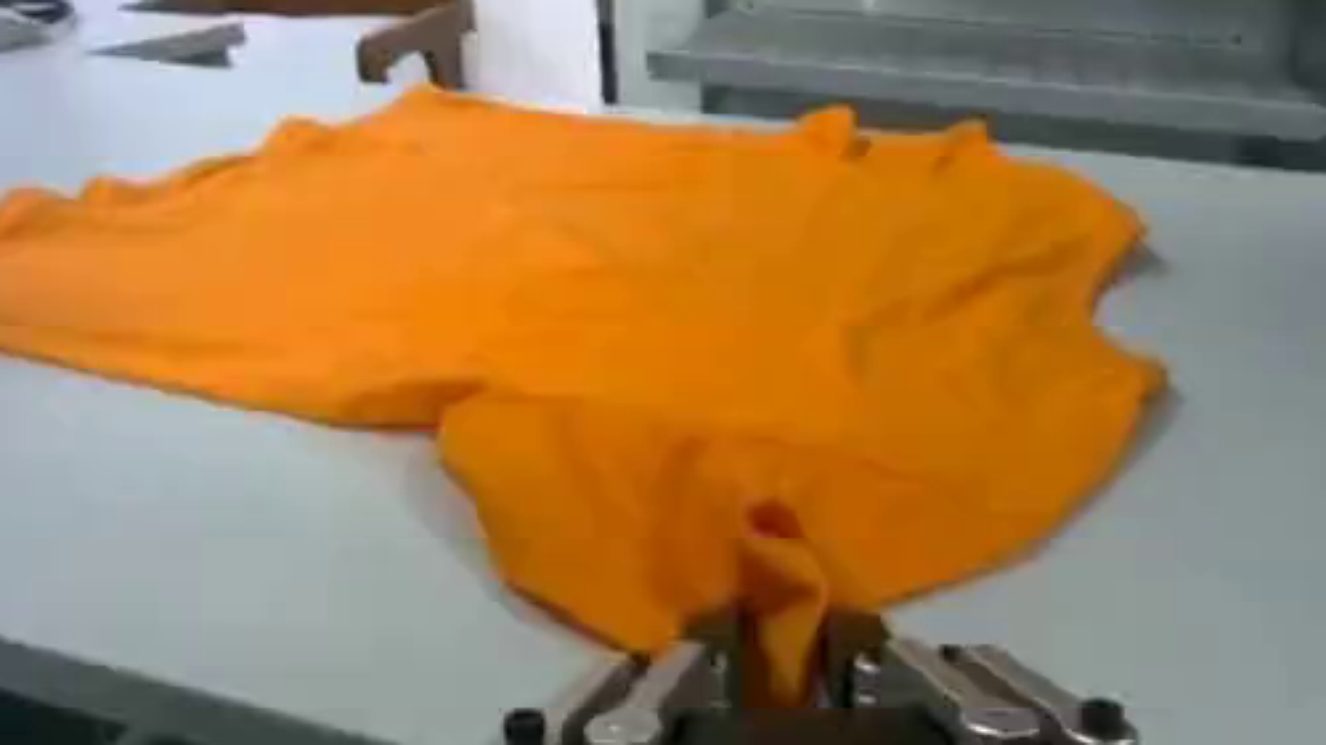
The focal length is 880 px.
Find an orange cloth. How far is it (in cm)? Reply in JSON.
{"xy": [738, 343], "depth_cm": 33.7}
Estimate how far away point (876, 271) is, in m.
0.390
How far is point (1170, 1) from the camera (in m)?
1.316
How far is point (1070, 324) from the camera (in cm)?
35.4
